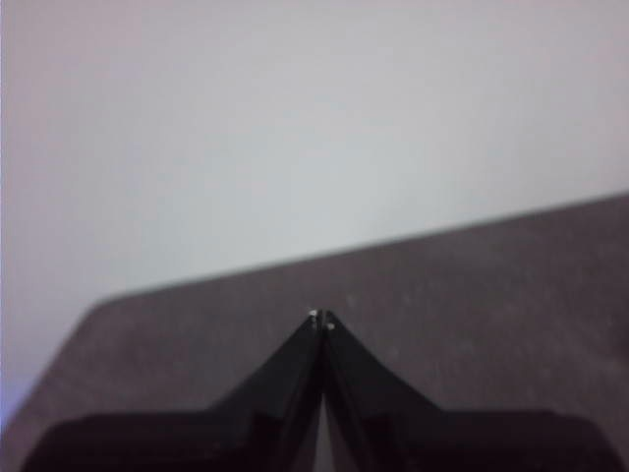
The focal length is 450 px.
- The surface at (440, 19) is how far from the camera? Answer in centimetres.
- Approximately 71.8 cm.
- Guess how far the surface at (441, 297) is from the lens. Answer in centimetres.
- About 64.2 cm from the camera.
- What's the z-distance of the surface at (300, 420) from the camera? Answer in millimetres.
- 94 mm or so.
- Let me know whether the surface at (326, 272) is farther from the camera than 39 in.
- No.
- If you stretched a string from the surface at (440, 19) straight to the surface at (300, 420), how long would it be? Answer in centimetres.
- 76.0 cm
